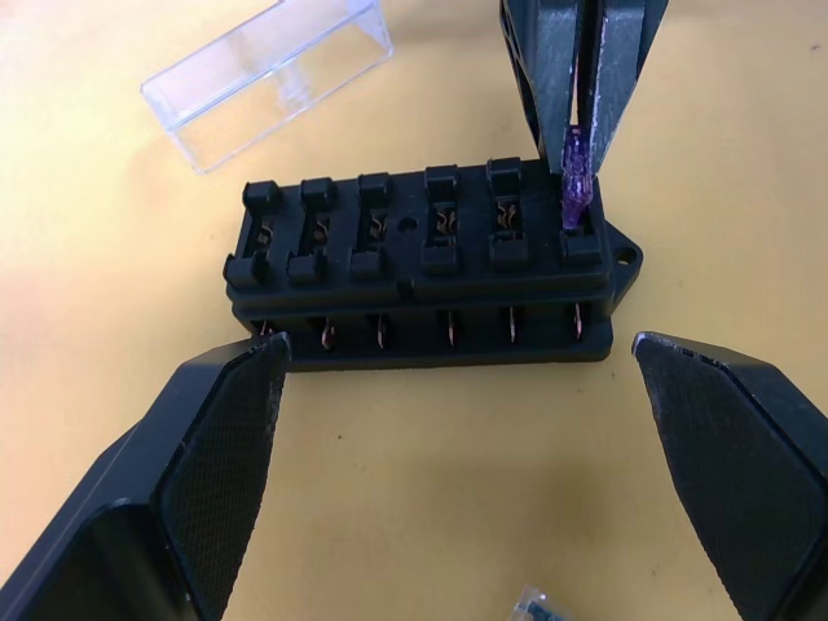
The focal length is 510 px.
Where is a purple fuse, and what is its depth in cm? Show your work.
Location: (576, 199)
Edge pixels: (577, 127), (577, 225)
Span in pixels = 225 − 127 = 98 px
True span ≈ 2.2 cm
Distance = focal length × true span ÷ span in pixels = 510 × 2.2 ÷ 98 = 11.4 cm
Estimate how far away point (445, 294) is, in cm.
12.2
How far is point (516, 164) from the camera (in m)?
0.12
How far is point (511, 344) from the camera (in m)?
0.13
